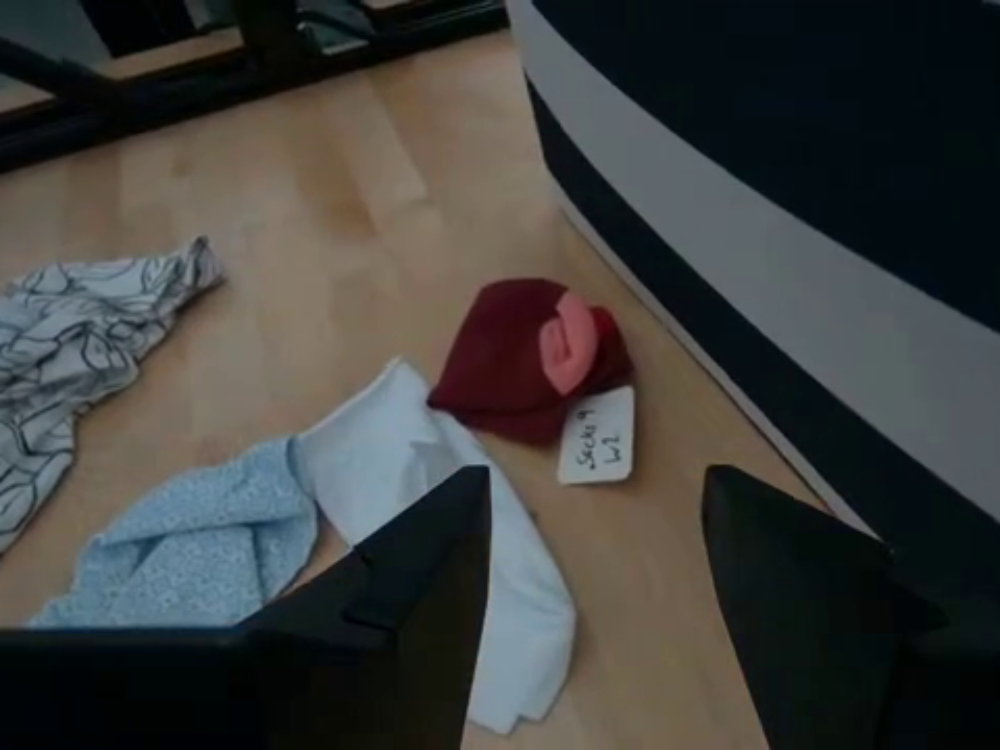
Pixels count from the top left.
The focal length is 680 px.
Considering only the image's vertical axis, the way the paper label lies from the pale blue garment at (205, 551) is up.
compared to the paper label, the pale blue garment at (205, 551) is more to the left in this shot.
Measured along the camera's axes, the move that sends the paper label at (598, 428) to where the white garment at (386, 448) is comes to 4 inches to the left, 0 inches down and 0 inches forward.
